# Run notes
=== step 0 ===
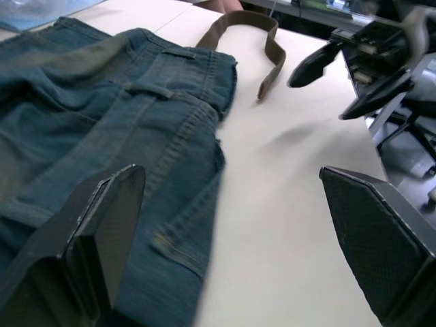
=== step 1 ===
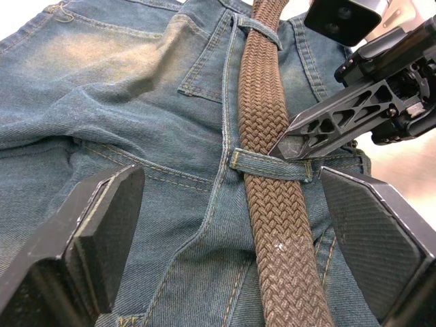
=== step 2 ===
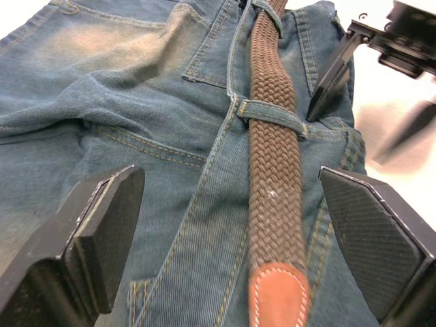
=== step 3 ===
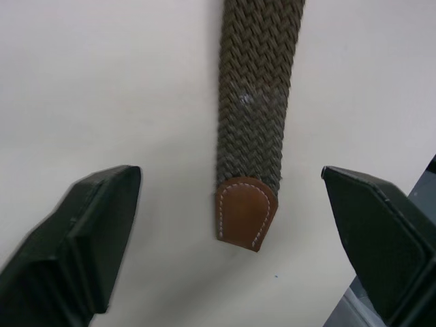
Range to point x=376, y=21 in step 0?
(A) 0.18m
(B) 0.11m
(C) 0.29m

(C)

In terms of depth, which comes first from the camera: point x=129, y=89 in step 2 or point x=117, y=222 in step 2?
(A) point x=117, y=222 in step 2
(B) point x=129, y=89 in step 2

(A)

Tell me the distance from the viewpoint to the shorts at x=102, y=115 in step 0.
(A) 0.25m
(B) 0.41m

(A)

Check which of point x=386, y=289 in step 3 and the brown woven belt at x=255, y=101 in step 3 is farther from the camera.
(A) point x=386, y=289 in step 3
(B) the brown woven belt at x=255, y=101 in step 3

(B)

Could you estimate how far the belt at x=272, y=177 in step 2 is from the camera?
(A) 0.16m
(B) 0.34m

(A)

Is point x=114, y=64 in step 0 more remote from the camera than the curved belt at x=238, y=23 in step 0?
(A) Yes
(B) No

(B)

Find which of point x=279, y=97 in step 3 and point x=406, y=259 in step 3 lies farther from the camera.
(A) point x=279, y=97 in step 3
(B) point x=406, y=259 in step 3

(A)

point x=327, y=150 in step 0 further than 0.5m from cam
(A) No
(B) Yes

(A)

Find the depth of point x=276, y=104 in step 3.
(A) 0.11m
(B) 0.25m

(A)

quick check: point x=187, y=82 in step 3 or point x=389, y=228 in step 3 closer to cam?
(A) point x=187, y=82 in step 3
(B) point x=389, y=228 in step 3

(B)

